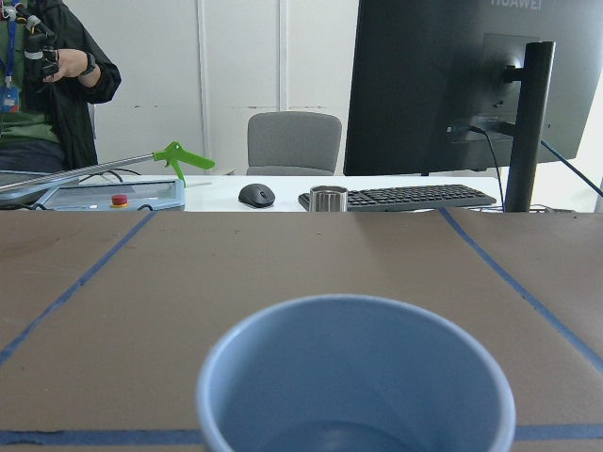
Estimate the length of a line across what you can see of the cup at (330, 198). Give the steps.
Physical size ≈ 5.4 cm
Endpoints: (310, 198), (347, 198)
Apparent size = 347 − 310 = 37 px
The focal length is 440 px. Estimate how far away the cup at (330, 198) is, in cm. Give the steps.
Depth = focal length × physical size / apparent size = 440 × 5.4 / 37 = 64.2 cm
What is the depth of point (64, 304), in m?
0.359
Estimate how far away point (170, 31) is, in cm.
226.0
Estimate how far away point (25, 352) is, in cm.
29.6
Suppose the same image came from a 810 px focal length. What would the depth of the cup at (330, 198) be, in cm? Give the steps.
Depth = focal length × physical size / apparent size = 810 × 5.4 / 37 = 118.2 cm
